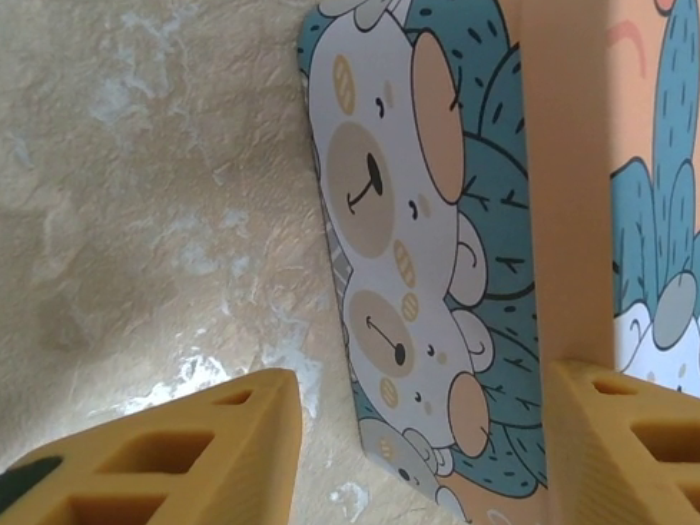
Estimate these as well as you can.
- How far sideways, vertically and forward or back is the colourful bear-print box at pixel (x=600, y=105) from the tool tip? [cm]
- right 2.3 cm, then up 4.9 cm, then forward 0.3 cm
